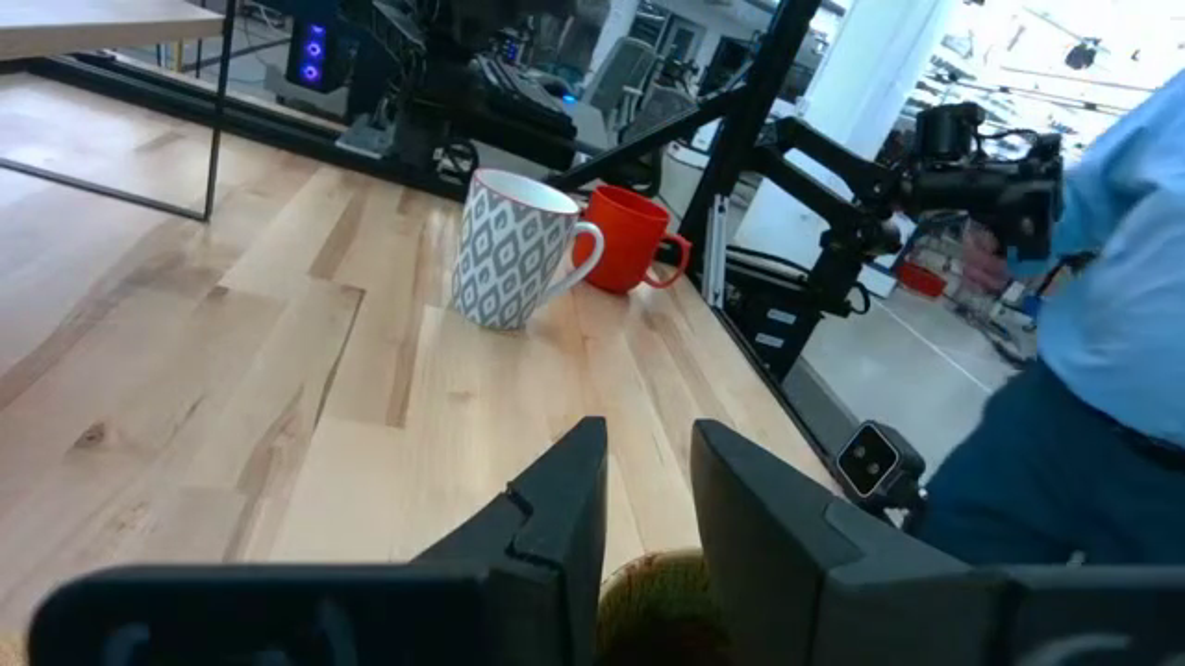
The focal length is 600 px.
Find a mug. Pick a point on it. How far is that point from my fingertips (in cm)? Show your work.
Where the fingertips would meet: pixel (653, 440), depth ≈ 11.0 cm
Mug: pixel (521, 224), depth ≈ 40.0 cm
Forward = object depth - fingertip depth = 40.0 - 11.0 = 29.0 cm
Right of the fingertips ≈ -6.1 cm
Down from the fingertips ≈ -9.3 cm
Straight-line distance = sqrt(forward^2 + right^2 + down^2) = sqrt(29.0^2 + (-6.1)^2 + (-9.3)^2) = 31.1 cm
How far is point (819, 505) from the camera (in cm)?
7.1
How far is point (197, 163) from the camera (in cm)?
47.7
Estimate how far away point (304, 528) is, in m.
0.244
